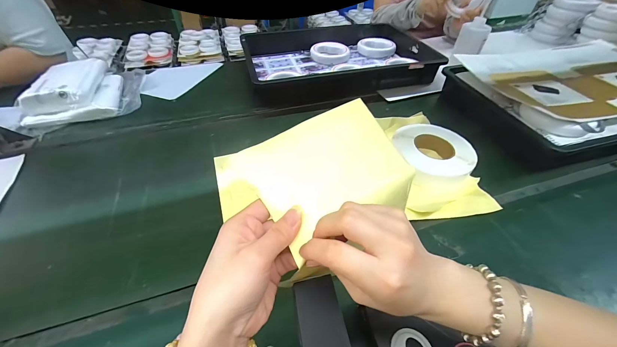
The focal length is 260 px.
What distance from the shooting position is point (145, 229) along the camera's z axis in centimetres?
43.6

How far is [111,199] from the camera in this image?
1.575 ft

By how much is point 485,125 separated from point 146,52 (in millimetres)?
2269

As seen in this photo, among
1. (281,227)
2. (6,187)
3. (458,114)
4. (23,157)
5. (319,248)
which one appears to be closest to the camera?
(319,248)

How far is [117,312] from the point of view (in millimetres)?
348

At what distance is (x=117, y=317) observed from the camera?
345mm

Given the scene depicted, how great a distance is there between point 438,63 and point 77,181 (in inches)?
36.10

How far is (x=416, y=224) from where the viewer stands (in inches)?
17.63

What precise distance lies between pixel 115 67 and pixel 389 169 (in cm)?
235.8

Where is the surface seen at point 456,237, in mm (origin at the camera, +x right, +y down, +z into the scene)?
(241, 105, 426)

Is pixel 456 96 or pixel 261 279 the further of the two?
pixel 456 96

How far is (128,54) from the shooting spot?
194.9cm

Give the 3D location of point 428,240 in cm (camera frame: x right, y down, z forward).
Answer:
(19.7, 11.1, 42.8)

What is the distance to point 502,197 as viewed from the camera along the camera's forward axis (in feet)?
1.611

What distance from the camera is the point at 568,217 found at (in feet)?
1.562

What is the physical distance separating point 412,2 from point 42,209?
121.6cm

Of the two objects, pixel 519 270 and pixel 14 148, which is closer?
pixel 519 270

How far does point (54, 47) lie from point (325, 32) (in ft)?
2.696

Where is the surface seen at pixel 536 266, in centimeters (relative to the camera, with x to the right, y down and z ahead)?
(34.7, 14.1, 39.7)

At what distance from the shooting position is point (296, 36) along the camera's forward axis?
92.4cm

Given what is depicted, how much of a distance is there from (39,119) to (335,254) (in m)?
0.828

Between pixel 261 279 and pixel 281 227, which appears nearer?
pixel 261 279

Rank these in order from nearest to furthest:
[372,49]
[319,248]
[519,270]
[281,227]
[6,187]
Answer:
[319,248] → [281,227] → [519,270] → [6,187] → [372,49]
